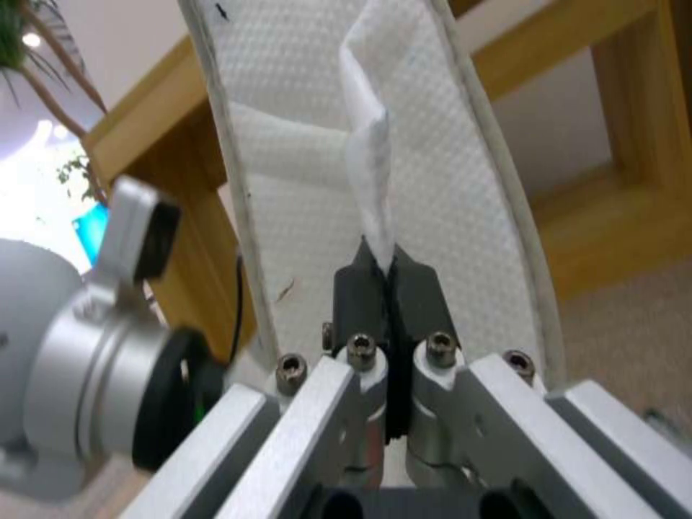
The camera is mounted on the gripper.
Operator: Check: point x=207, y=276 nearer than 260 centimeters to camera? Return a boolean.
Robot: True
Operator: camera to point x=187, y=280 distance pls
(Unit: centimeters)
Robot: 102.4
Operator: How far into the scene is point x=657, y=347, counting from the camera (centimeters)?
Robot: 58.3
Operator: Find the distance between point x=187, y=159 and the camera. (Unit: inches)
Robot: 42.8
